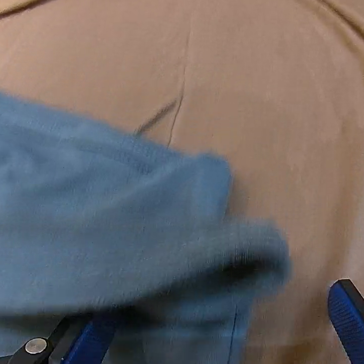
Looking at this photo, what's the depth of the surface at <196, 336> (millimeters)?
120 mm.
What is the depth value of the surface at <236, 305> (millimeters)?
122 mm.
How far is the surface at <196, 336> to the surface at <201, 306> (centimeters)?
1.3 cm.
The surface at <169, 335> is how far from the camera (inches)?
4.8 in.
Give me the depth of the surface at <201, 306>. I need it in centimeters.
12.3 cm.
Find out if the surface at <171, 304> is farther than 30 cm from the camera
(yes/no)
No.
